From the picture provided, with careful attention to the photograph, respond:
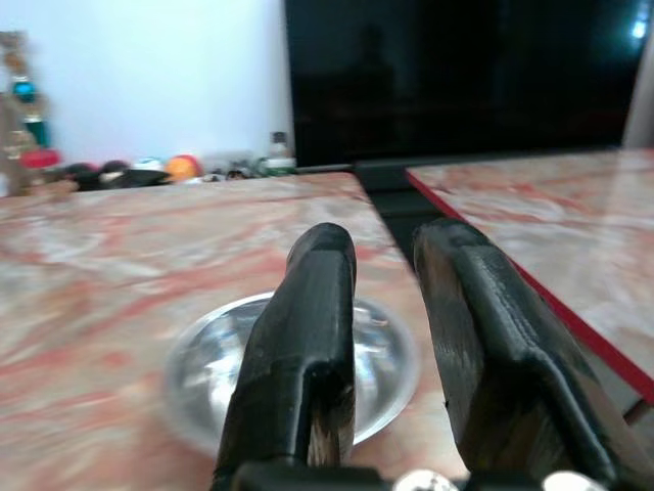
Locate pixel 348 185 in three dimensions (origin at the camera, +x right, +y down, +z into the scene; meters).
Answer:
(0.038, -0.097, 0.724)

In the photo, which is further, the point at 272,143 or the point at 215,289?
the point at 272,143

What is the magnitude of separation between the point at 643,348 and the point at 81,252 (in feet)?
1.778

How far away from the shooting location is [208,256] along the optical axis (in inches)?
17.74

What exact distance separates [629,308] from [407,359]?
0.204 metres

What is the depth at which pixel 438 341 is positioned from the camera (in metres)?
0.087

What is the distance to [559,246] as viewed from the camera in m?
0.411

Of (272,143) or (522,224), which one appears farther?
(272,143)

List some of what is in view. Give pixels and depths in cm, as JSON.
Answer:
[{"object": "steel bowl", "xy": [200, 357], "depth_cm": 23.3}]

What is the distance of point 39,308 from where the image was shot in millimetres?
365

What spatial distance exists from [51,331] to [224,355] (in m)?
0.187

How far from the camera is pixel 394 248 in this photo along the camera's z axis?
44.9cm

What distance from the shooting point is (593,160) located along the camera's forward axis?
806 mm

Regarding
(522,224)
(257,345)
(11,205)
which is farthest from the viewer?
(11,205)

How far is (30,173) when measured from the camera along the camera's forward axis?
1.081 meters

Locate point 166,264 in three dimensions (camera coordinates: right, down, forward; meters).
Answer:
(-0.173, 0.026, 0.437)

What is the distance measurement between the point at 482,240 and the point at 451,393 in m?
0.030

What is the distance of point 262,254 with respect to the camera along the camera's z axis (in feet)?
1.476
